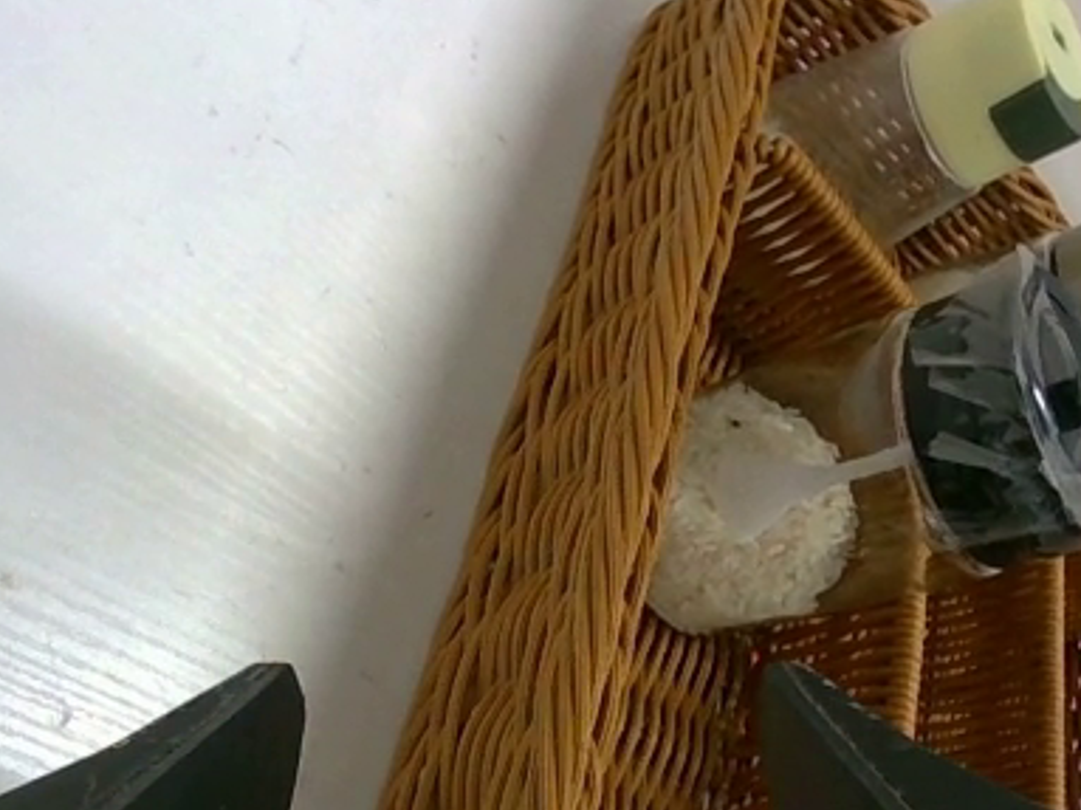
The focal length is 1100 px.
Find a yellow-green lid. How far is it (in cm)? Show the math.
Location: (997, 69)
Edges: (963, 3), (1040, 157)
Span in the image = √((1040 − 963)² + (157 − 3)²) = 172 px
Actual span ≈ 4.5 cm
Distance from the camera = focal length × actual span / span in the image = 1100 × 4.5 / 172 = 28.8 cm
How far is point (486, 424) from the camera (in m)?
0.28
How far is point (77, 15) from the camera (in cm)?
21.8
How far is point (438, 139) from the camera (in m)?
0.28
